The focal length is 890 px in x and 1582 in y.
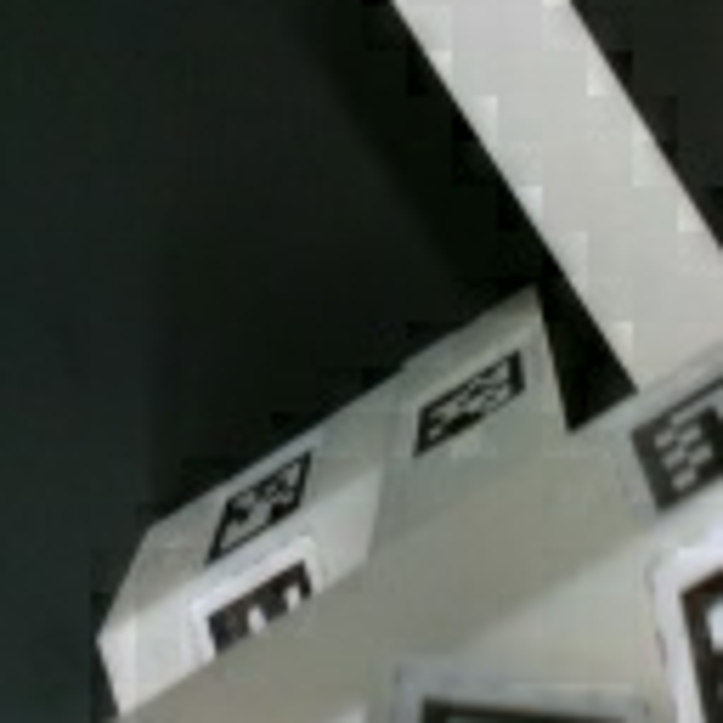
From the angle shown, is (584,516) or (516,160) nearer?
(584,516)

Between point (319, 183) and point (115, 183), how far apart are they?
43 millimetres

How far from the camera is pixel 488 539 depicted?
0.109 m

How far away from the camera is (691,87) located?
0.178m

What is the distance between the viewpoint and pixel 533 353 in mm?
157

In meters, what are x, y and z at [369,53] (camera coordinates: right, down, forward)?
(0.002, -0.036, 0.185)

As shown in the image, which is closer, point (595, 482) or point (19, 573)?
point (595, 482)

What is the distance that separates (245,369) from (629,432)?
0.104 metres

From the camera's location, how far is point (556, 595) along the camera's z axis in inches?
3.67

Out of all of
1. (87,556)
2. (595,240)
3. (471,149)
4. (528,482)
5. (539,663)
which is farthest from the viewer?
(87,556)

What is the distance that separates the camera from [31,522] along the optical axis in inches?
8.13

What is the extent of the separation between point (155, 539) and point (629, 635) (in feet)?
0.412

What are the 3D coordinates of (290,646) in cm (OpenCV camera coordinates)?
(-0.9, 2.0, 11.4)

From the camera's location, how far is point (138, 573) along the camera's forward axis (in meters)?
0.185

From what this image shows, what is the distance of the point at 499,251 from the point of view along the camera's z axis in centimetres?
18.7

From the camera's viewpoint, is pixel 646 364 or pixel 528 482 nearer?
pixel 528 482

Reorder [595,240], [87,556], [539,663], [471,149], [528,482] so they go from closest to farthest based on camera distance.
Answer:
[539,663] < [528,482] < [595,240] < [471,149] < [87,556]

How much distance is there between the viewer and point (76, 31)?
0.192 m

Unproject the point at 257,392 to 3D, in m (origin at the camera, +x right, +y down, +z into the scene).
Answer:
(-0.022, 0.004, 0.197)

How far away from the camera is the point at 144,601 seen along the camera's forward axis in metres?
0.174

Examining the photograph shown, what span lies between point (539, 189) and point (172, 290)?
3.25 inches

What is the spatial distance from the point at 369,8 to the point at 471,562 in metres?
0.095

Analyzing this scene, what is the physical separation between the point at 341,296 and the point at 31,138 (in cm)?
6.7
